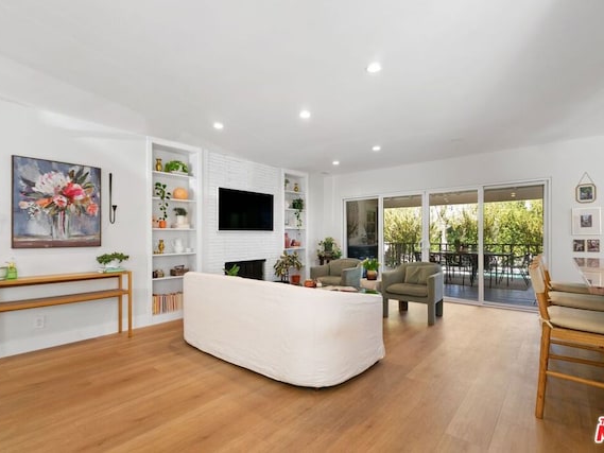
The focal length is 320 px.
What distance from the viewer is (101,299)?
397cm

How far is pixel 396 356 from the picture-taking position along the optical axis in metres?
3.11

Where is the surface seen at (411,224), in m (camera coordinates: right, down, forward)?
(2.20, -0.04, 6.35)

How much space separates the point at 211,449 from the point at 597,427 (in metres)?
2.37

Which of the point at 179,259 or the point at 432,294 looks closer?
the point at 432,294

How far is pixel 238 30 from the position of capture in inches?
89.8

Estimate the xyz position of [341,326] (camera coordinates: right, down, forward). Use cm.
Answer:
(31, 78, 250)

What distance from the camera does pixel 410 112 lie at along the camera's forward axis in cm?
370

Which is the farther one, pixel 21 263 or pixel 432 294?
pixel 432 294

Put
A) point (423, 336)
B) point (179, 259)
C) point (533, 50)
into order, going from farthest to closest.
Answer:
point (179, 259), point (423, 336), point (533, 50)

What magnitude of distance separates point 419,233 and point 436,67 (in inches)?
156

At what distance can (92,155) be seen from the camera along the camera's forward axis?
3.93 meters

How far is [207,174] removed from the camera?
513 cm

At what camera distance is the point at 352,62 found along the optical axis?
8.67 feet

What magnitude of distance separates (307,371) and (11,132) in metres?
3.80

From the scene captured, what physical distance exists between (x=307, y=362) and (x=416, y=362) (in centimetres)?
119

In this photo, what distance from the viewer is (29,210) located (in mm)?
3448

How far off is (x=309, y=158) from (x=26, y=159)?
3.92 metres

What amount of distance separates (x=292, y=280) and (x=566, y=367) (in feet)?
11.3

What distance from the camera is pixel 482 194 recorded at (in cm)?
548

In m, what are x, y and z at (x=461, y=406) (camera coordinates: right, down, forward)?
(1.12, 1.27, 2.22)

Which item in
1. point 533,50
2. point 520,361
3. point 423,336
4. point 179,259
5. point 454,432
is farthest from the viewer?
point 179,259

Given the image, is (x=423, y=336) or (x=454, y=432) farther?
(x=423, y=336)
